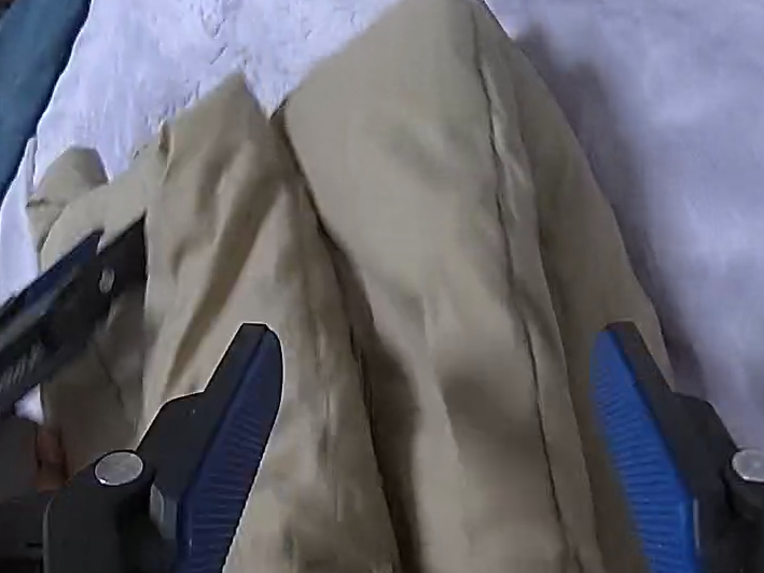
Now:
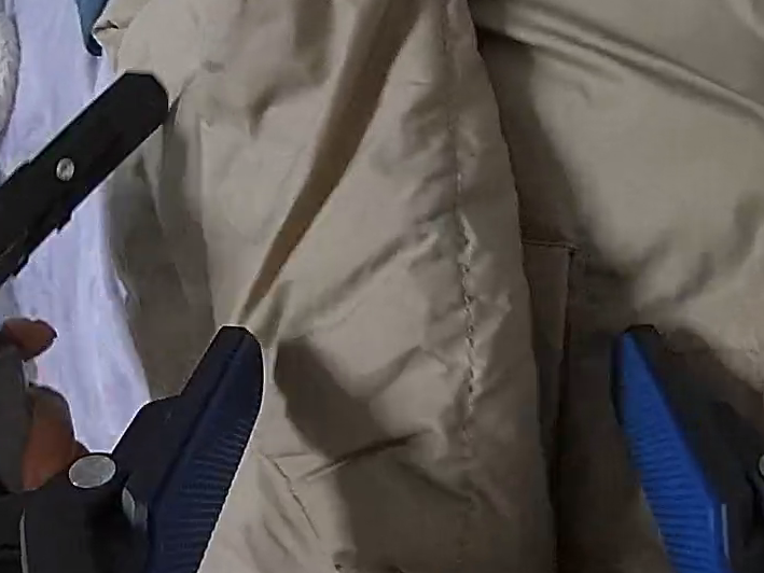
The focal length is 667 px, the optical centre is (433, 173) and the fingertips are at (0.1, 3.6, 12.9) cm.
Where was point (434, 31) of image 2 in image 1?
[289, 209]
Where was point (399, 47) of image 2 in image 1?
[264, 219]
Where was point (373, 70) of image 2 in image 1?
[245, 234]
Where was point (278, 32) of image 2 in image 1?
[186, 208]
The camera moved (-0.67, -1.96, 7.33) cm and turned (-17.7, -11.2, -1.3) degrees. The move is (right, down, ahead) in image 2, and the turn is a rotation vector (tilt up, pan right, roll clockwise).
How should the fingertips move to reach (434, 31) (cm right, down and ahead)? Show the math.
In image 1: (289, 209)
Lens distortion: too large to triangulate
Depth by eye ≈ 13.7 cm
Right of the camera = (x - centre x) * depth / focal length = (434 - 433) * 13.7 / 667 = 0.0 cm
Down from the camera = (y - centre y) * depth / focal length = (31 - 173) * 13.7 / 667 = -2.9 cm
Offset = (right, down, depth) - fingertips = (0.0, -2.9, 13.7) - (0.1, 3.6, 12.9) = (-0.1, -6.5, 0.8) cm
Is that point where the fingertips would close? no
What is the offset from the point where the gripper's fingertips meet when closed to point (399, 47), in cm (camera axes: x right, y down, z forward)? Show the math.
In image 1: (264, 219)
Lens distortion: too large to triangulate
Depth by eye ≈ 13.7 cm
Right of the camera = (x - centre x) * depth / focal length = (399 - 433) * 13.7 / 667 = -0.7 cm
Down from the camera = (y - centre y) * depth / focal length = (47 - 173) * 13.7 / 667 = -2.6 cm
Offset = (right, down, depth) - fingertips = (-0.7, -2.6, 13.7) - (0.1, 3.6, 12.9) = (-0.8, -6.2, 0.8) cm
Is that point where the fingertips would close? no
